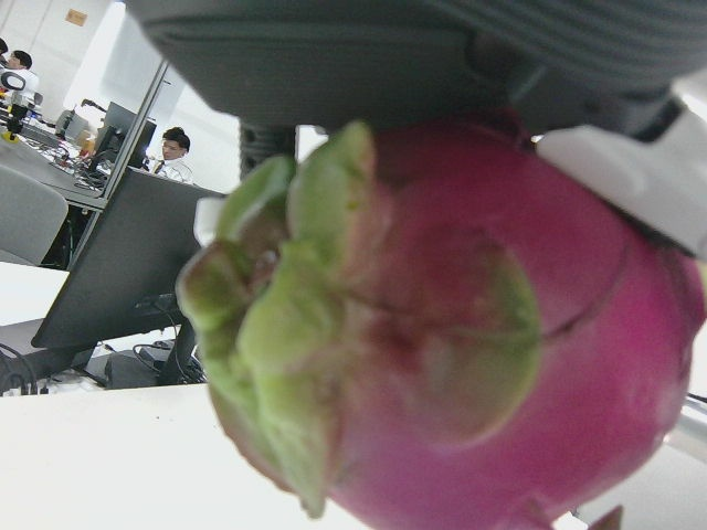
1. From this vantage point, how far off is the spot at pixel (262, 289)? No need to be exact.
3 inches
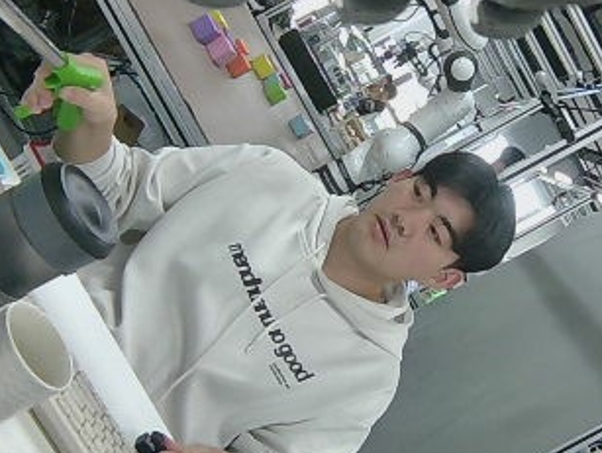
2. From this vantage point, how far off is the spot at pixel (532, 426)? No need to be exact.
91 inches
